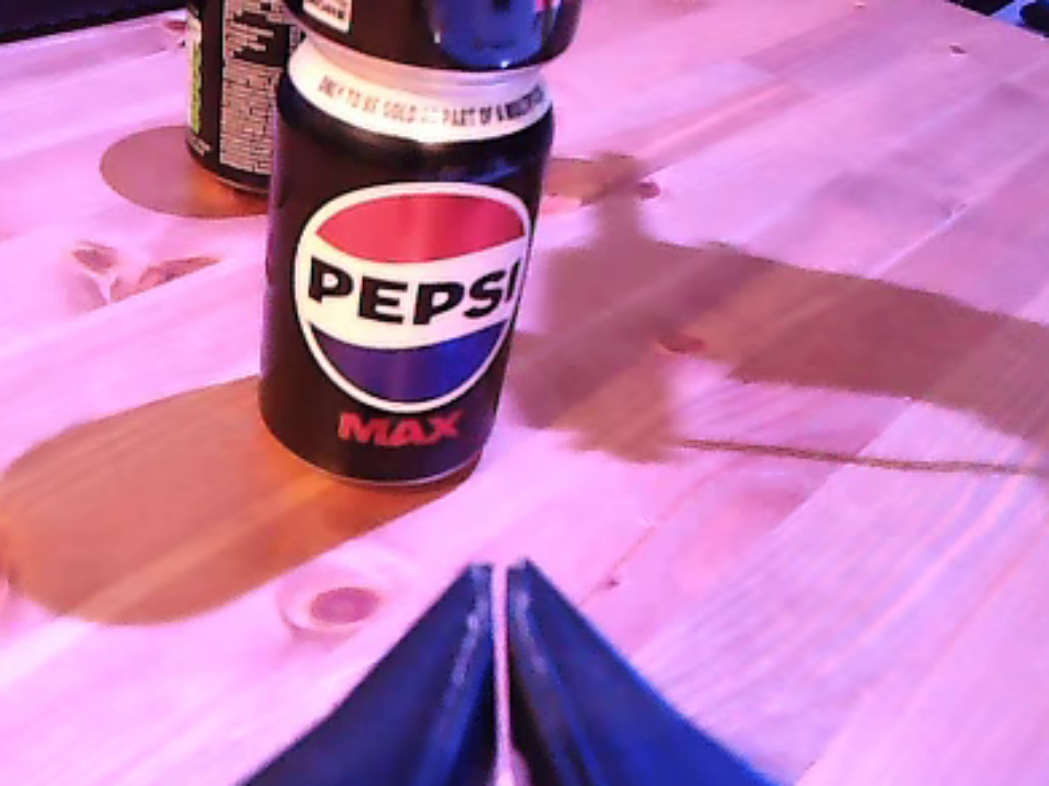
For the can at (406,175), is its width over 4 centimetres?
A) Yes
B) No
Answer:
A)
From the camera, how far is the can at (406,175)?
A) 6.7 centimetres
B) 48.8 centimetres
C) 25.2 centimetres
D) 13.0 centimetres
Answer:
C)
